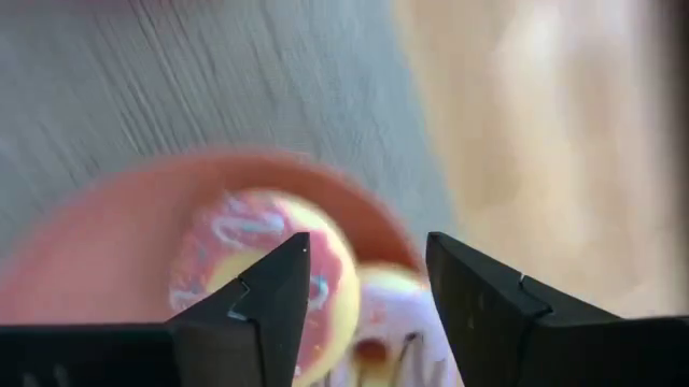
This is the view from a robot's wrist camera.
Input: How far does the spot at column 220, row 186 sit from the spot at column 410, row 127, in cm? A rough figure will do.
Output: 10 cm
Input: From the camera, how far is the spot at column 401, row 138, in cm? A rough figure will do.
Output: 19 cm
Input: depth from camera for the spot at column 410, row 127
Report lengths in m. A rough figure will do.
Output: 0.19 m
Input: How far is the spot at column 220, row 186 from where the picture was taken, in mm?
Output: 163 mm
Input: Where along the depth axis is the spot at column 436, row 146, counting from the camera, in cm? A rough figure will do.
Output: 20 cm
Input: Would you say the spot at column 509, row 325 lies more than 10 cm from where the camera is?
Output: no
